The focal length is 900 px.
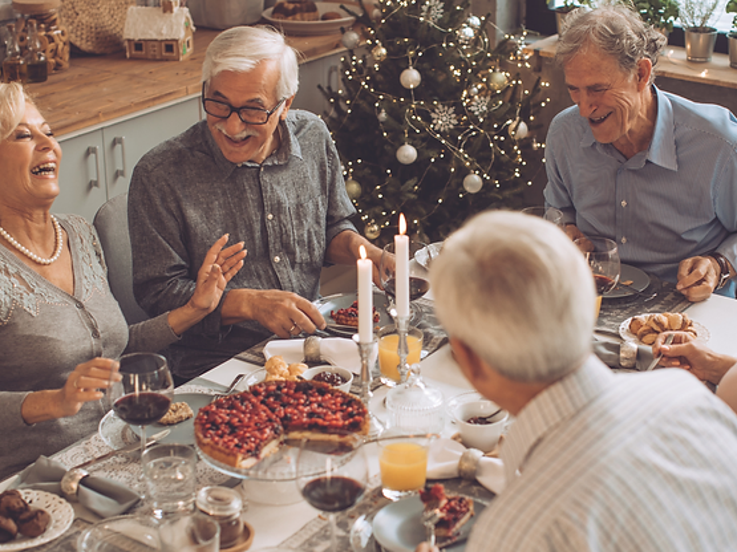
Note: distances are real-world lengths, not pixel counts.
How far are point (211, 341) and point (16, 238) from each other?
55 cm

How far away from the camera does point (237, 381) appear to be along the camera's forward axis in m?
1.84

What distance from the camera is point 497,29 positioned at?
4.07 meters

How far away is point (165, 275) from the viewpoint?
90.0 inches

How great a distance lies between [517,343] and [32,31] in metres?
3.33

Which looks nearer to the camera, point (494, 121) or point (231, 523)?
point (231, 523)

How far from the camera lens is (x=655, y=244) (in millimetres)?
2583

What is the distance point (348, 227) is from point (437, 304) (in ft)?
5.12

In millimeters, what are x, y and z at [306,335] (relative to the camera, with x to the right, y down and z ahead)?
(-144, 136, 2087)

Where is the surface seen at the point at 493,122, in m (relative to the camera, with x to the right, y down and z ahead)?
(0.51, -0.62, 3.64)

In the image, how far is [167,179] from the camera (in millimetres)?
2325

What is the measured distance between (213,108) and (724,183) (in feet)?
4.56

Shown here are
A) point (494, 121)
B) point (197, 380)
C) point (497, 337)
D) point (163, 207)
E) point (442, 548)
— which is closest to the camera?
point (497, 337)

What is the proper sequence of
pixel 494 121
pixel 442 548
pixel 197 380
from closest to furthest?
1. pixel 442 548
2. pixel 197 380
3. pixel 494 121

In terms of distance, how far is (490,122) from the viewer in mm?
3643

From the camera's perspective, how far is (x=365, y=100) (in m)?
3.77

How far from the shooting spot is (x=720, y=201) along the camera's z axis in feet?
8.06

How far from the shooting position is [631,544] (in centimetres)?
98

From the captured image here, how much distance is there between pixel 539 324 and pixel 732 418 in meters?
0.34

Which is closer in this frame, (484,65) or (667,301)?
(667,301)

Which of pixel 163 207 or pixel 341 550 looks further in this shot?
pixel 163 207

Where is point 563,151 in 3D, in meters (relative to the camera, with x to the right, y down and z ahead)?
(0.59, -0.38, 2.72)

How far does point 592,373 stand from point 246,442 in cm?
63
